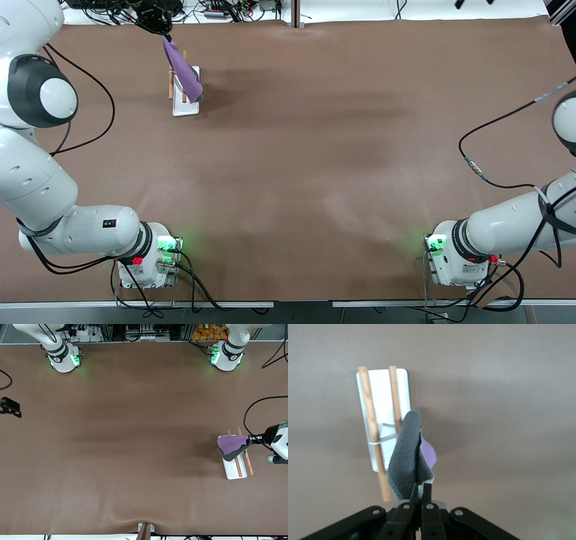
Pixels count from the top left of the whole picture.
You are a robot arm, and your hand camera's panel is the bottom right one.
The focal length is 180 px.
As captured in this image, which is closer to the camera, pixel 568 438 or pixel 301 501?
pixel 301 501

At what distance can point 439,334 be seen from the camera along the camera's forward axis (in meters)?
0.38

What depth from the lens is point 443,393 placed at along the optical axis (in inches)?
16.48

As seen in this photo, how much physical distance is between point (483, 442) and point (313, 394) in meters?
0.42

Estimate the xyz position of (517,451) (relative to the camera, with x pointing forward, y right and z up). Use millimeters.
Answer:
(509, 247, -50)

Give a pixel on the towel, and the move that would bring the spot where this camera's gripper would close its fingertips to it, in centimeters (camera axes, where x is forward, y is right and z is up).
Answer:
(406, 457), offset (1.9, -1.8, 3.8)

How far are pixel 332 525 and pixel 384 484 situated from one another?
23.0cm

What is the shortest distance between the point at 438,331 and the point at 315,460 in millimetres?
409

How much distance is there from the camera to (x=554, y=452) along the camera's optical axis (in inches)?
21.00

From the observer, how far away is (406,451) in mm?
190

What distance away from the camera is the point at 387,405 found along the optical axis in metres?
0.40

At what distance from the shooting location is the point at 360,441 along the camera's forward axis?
416 millimetres

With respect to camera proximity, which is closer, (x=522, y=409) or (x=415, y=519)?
(x=415, y=519)

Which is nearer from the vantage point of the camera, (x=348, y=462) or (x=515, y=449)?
(x=348, y=462)

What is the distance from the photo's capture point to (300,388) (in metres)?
0.36

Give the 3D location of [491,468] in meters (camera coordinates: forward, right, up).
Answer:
(0.510, 0.170, -0.100)

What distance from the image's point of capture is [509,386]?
0.45m

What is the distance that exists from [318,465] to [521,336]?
57.5 cm
